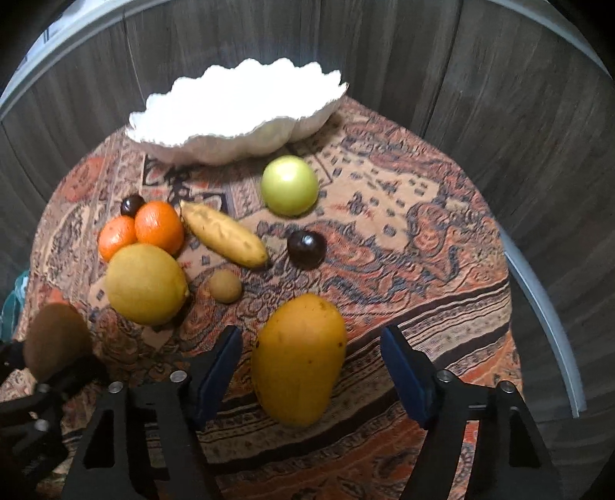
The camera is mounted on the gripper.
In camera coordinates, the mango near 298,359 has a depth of 11 cm.
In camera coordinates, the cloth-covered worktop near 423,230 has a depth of 19 cm.
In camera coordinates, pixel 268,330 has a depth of 12 cm.
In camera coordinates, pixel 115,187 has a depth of 22 cm.
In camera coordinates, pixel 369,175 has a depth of 22 cm.
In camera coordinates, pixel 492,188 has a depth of 26 cm.
